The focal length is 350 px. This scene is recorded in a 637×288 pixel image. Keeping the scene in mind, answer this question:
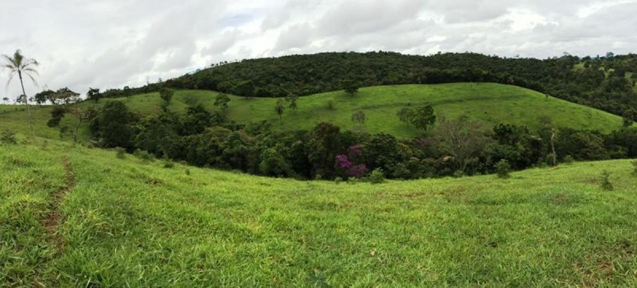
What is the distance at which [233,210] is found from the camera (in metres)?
9.12

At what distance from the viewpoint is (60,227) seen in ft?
18.5

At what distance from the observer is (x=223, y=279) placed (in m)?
5.18

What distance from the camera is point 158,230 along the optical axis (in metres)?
6.64

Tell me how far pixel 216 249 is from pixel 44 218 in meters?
2.94

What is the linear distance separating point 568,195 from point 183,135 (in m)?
68.2

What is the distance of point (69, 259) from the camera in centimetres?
481

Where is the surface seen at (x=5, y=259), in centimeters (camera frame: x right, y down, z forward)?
(-411, 151, 464)

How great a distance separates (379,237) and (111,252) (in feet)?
16.4

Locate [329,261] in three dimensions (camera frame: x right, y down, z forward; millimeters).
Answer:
(201, 2069, 6227)

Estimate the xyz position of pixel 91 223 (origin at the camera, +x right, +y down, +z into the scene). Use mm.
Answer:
(-3793, 1319, 5887)

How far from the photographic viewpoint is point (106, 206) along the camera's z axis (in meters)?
6.78

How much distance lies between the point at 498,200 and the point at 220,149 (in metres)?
47.2

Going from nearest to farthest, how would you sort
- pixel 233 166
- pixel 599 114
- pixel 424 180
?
pixel 424 180, pixel 233 166, pixel 599 114

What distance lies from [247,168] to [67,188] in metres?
44.7

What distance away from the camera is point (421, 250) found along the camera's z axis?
22.9 ft

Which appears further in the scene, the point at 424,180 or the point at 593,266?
the point at 424,180

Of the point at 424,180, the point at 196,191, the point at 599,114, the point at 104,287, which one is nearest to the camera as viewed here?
the point at 104,287

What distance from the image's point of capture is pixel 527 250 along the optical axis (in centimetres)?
689

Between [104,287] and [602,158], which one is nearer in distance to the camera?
[104,287]

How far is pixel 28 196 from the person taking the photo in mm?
6363

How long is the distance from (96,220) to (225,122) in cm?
7509

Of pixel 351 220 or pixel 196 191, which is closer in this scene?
pixel 351 220
